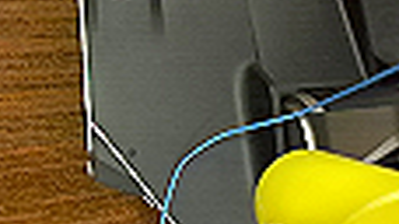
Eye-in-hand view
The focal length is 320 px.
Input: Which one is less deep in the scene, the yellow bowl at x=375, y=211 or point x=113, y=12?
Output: The yellow bowl at x=375, y=211
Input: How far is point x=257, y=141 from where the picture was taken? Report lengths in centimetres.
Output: 40.0 cm
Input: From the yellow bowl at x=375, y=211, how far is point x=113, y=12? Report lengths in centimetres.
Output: 37.3 cm
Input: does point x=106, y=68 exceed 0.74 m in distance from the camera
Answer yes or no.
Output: No
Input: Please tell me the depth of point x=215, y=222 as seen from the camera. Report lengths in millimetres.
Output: 383 mm
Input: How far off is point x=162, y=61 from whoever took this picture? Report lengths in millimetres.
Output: 412 mm
